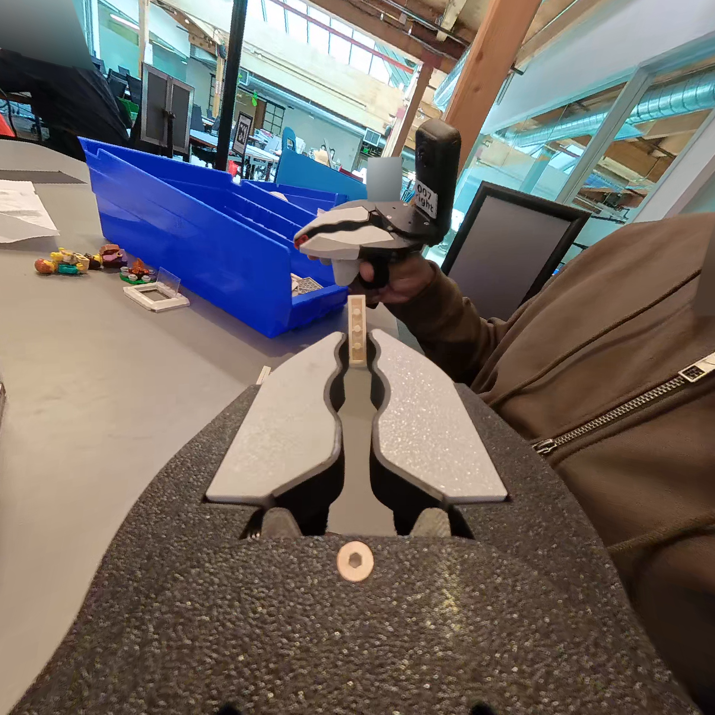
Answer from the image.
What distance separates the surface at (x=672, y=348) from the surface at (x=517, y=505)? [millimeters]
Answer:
245 millimeters
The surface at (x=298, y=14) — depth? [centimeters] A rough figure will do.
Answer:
486 centimeters
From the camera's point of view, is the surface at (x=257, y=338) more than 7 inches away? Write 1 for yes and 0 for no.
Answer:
1
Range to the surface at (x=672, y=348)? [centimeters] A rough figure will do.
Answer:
21 centimeters
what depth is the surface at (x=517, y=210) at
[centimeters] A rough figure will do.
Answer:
69 centimeters
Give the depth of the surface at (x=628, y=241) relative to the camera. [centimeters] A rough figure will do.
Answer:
29 centimeters
